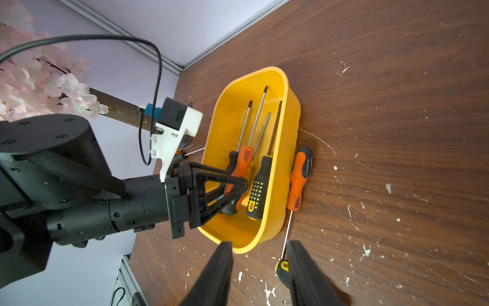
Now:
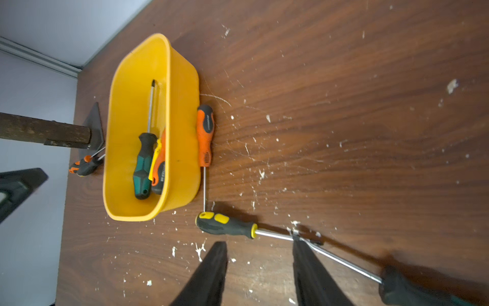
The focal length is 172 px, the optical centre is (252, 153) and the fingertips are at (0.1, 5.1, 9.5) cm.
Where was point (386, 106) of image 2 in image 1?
out of view
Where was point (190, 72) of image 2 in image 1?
[297, 108]
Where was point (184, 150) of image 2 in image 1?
[279, 190]
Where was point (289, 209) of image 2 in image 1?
out of view
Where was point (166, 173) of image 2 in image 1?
[265, 214]
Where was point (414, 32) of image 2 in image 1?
out of view
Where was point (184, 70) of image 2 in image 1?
[294, 107]
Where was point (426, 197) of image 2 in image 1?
out of view
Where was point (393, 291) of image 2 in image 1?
out of view
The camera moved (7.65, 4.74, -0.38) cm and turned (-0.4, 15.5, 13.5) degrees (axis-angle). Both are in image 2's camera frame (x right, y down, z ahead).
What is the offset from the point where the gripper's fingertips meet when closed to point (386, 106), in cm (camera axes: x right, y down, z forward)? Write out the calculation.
In image 1: out of view, so can't triangulate
Estimated depth ≈ 16.5 cm
Right of the camera ≈ 12.9 cm
Down from the camera ≈ -4.3 cm
From the fingertips = (right, down, depth) - fingertips = (12.9, -4.3, 16.5) - (0.1, 5.1, 9.5) = (12.8, -9.4, 7.0) cm
Would the fingertips close on that exact spot? no
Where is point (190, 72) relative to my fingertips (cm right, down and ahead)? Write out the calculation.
In image 1: (297, 108)
Lens distortion: small
Without the rotation = (297, 108) rotated by (0.4, -15.5, -13.5) degrees = (238, 104)
Parallax in x = 238 - 190 = 48 px
Pixels from centre = 238 - 252 = -14 px
Depth = (focal length * move right - pixels from centre * move ahead) / parallax = (172 * 7.65 - (-14) * (-0.38)) / 48 = (1315.8 - 5.32) / 48 = 1310.48 / 48 = 27.3 cm
Right of the camera ≈ -9.8 cm
Down from the camera ≈ -12.1 cm
From the fingertips = (right, down, depth) - fingertips = (-9.8, -12.1, 27.3) - (0.1, 5.1, 9.5) = (-9.9, -17.2, 17.8) cm
Would the fingertips close on that exact spot? no
